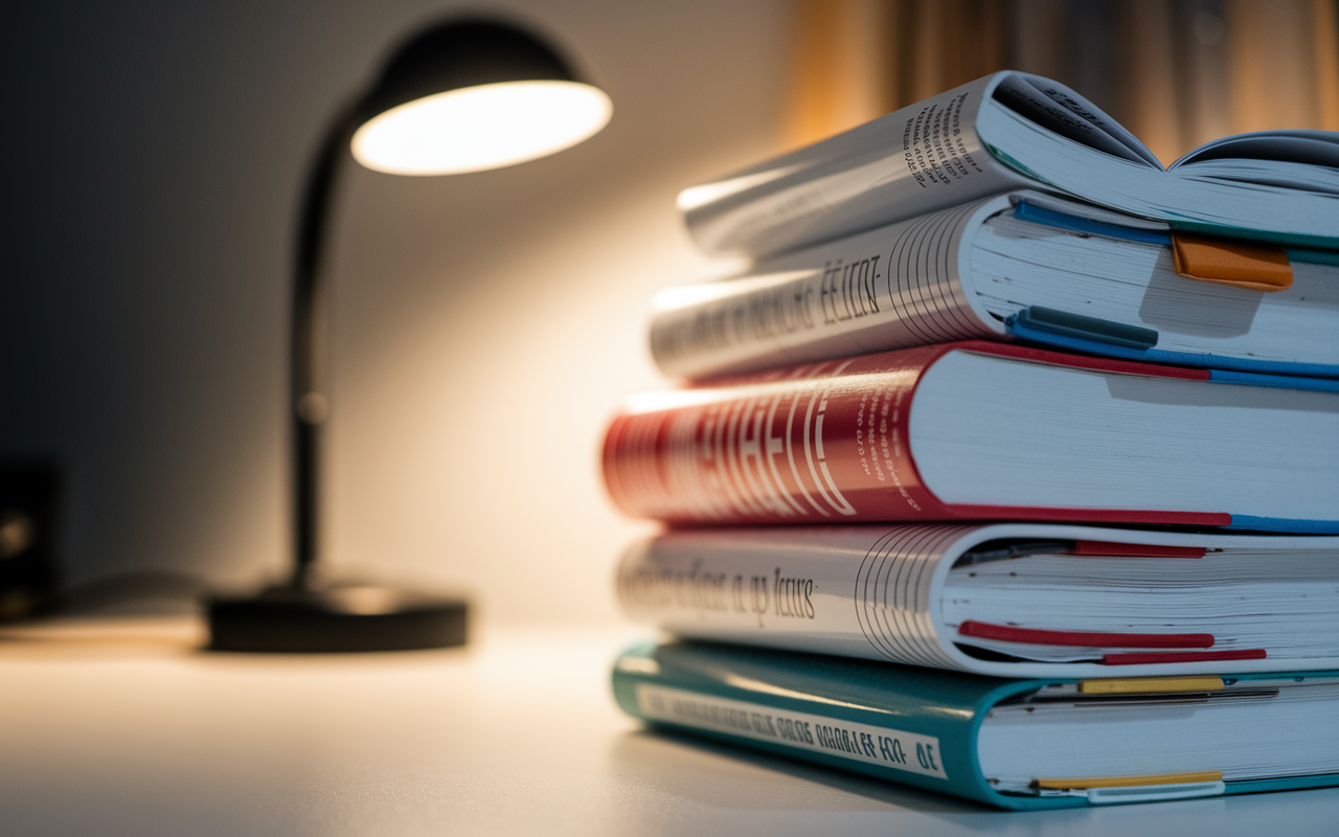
Hey, which is nearer the camera, the desk lamp or point (268, 201)?
Answer: the desk lamp
Hey, which is nearer the camera, point (768, 313) or the lamp base?
Answer: point (768, 313)
Hey, which is nearer the camera, the lamp neck or point (88, 545)?
Answer: the lamp neck
Measure the straight-line distance from the desk lamp @ (400, 133) to the lamp base @ (334, 621). I need it in centimetres.
Answer: around 28.5 cm
What's the camera depth reading for point (684, 85) (centimetres)?
Answer: around 109.7 cm
In the actual world, the lamp neck @ (312, 343) is how far from point (768, 313) (centimetres)?
Answer: around 43.3 cm
How far is it from point (88, 545) over to point (268, 201) (centimetres)?
Answer: around 28.2 cm
